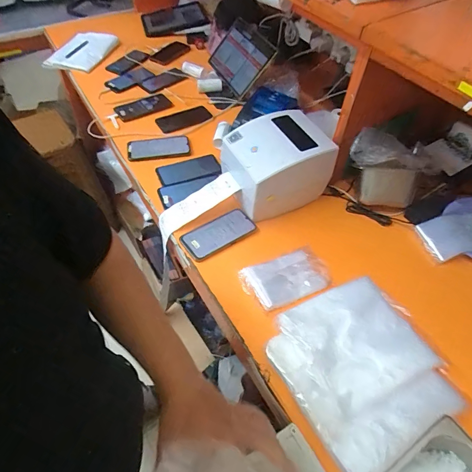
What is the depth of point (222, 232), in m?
0.787
